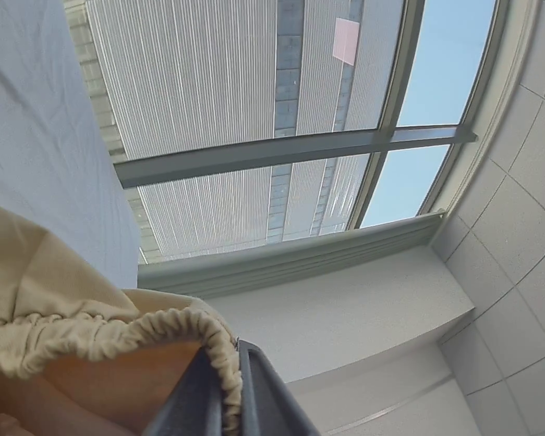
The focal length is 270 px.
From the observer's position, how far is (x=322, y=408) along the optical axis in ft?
7.435

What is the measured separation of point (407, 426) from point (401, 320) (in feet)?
3.961

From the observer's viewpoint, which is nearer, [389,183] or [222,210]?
[222,210]

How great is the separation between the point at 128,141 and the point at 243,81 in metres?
0.676

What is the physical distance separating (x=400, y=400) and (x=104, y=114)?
11.272ft

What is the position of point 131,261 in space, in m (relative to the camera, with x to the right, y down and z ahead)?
(-0.695, 0.226, 1.227)

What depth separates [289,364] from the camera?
1864 mm

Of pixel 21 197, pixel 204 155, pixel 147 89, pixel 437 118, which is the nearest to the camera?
pixel 21 197

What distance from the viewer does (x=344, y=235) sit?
2.158 metres

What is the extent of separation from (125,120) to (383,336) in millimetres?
2389

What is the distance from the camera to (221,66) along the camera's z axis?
3.810ft

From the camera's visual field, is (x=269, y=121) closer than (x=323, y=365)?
Yes

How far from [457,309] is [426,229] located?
2.705ft

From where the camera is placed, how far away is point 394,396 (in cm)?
240.6

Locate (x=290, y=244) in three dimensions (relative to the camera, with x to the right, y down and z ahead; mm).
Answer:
(132, 195, 2022)

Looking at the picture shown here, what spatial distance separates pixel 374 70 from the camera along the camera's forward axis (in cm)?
144.3

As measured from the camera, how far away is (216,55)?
111.3 cm

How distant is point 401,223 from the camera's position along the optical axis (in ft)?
7.687

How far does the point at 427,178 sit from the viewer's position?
89.46 inches

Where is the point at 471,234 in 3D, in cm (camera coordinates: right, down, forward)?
(185.7, 16.6, 227.7)

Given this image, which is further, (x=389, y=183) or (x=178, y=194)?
(x=389, y=183)

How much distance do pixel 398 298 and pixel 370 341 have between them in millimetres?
512

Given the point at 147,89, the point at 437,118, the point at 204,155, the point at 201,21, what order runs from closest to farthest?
the point at 201,21, the point at 147,89, the point at 204,155, the point at 437,118
